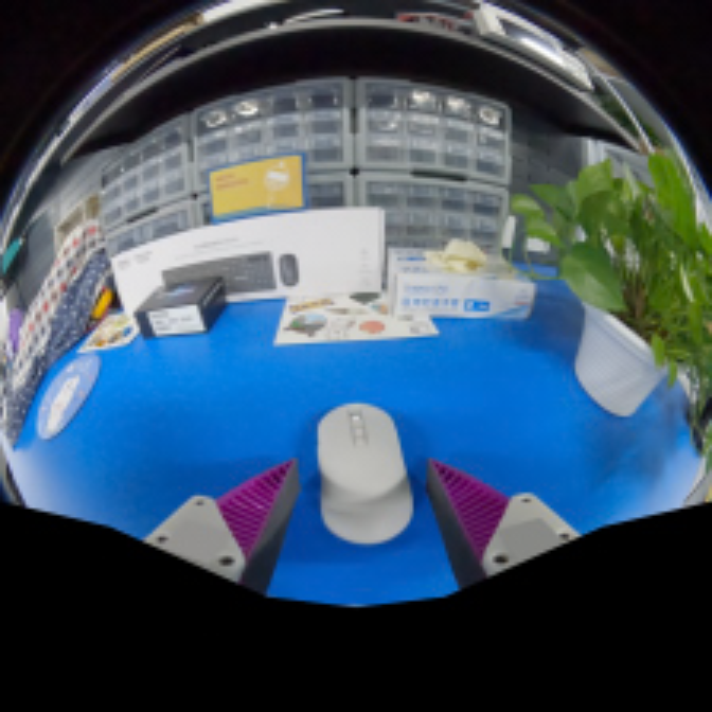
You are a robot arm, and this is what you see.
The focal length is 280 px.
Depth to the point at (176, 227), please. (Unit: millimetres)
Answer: 398 millimetres
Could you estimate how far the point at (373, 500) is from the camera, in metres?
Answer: 0.157 metres
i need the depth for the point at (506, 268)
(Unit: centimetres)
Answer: 37.6 centimetres
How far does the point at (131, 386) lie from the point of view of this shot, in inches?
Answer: 10.7 inches
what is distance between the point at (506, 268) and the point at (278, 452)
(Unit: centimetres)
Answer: 40.5 centimetres
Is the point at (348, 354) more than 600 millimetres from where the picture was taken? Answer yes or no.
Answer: No
